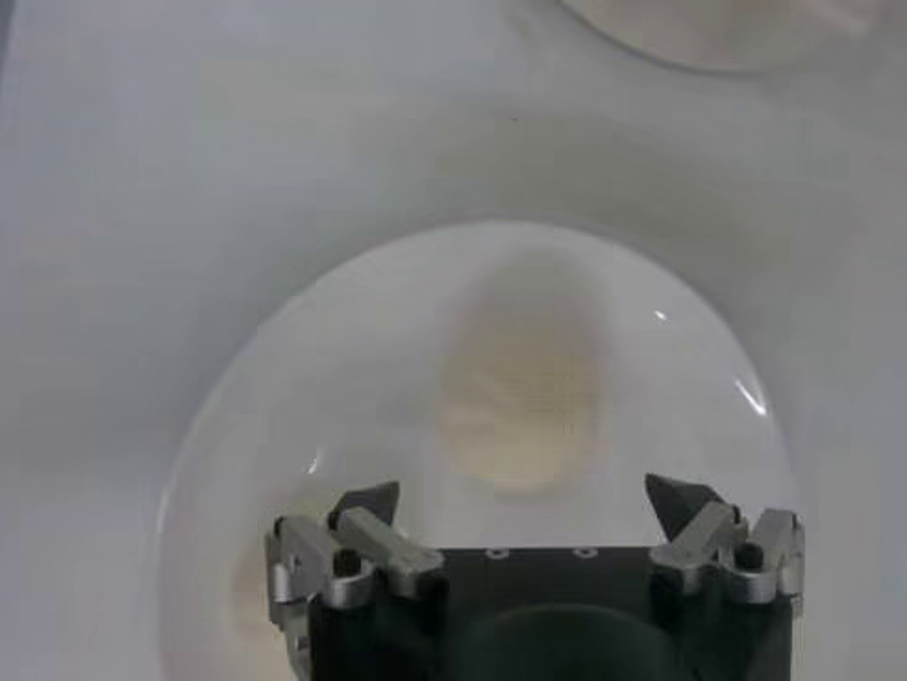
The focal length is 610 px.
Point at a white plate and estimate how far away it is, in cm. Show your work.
Location: (376, 383)
Endpoints: (161, 520), (726, 329)
Size in pixels = √((726 - 161)² + (520 - 329)²) = 596 px
True size ≈ 28.1 cm
Depth = focal length · true size / size in pixels = 610 · 28.1 / 596 = 28.8 cm
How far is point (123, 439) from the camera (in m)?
0.264
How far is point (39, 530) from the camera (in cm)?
25.6
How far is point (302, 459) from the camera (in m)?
0.276
